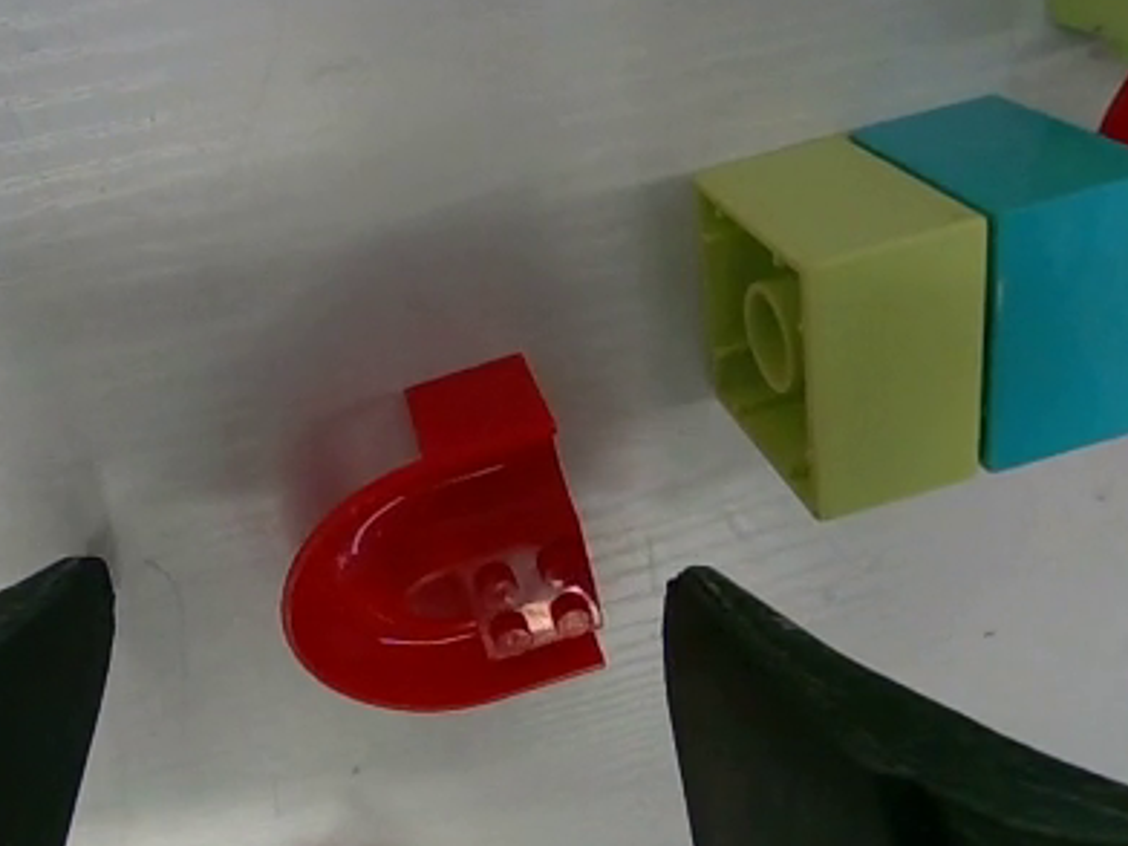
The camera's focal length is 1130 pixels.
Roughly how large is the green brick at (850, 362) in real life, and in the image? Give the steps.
True size ~ 4.4 cm
Edges: (835, 137), (861, 505)
Size in pixels = sqrt((861 - 835)**2 + (505 - 137)**2) = 369 px
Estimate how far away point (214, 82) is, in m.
0.123
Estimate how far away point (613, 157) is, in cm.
13.4
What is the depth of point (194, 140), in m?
0.126
